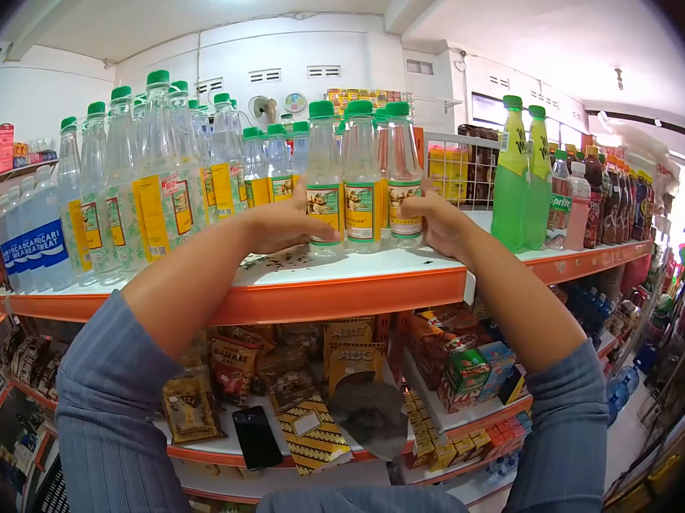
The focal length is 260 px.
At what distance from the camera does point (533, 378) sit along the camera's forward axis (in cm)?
21.2

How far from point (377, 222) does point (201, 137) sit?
13.97 inches

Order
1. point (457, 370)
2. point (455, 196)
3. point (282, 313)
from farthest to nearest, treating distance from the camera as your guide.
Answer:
point (455, 196), point (457, 370), point (282, 313)

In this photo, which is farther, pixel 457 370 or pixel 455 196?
pixel 455 196

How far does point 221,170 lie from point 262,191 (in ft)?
0.293

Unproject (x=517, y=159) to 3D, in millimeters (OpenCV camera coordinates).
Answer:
(233, -130, 275)

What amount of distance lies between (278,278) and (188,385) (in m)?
0.415

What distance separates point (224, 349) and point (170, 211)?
43.6 cm

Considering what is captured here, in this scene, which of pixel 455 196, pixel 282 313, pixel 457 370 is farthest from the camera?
pixel 455 196

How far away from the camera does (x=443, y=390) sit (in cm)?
51.6

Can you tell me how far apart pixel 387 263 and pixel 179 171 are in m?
0.266

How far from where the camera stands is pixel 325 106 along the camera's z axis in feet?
0.891

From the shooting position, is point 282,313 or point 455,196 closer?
point 282,313

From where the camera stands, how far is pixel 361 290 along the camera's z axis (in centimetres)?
27.3

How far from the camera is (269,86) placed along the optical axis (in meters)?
2.340

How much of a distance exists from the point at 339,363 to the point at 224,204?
43.1 cm

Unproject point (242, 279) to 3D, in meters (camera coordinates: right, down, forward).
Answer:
(-0.109, 0.025, 0.270)

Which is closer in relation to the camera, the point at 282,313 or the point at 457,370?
the point at 282,313

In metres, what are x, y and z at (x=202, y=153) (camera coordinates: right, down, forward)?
(-0.254, -0.192, 0.406)

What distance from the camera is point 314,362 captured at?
0.632m

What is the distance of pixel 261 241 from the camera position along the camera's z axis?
281 millimetres

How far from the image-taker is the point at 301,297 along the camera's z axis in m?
0.262

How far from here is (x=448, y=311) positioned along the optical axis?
0.693 metres
